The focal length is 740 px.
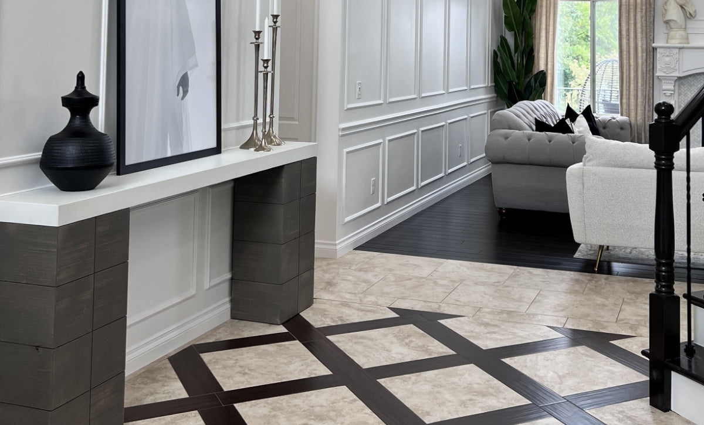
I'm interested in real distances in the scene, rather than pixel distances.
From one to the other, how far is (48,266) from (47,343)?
23cm

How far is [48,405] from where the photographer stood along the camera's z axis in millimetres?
2174

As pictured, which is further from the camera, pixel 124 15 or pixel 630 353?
pixel 630 353

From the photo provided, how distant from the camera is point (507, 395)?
297 centimetres

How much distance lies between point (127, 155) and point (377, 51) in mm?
3273

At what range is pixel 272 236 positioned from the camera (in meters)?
3.74

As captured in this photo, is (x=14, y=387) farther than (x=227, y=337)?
No

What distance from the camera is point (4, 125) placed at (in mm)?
2285

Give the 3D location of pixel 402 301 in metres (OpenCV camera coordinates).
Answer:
(0.29, 0.50, 4.24)

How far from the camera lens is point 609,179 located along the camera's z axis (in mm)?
4668

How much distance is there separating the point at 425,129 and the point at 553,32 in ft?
12.9

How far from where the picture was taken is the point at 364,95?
18.1ft

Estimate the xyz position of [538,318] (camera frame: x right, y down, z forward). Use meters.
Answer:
(0.99, 0.56, 3.95)

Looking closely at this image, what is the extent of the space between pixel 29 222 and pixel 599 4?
30.2 ft

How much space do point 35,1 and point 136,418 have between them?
1483mm

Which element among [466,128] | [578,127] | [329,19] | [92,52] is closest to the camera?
[92,52]

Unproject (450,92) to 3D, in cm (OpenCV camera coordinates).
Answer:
(101, -123, 764)

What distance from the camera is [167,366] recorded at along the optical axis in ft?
10.6

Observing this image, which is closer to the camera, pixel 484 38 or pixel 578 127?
pixel 578 127

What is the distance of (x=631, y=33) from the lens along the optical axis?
947 centimetres

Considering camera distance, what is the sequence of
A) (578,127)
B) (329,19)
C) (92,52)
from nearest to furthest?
1. (92,52)
2. (329,19)
3. (578,127)

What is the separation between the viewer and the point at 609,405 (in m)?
2.88

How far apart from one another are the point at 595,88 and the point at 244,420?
8505 millimetres
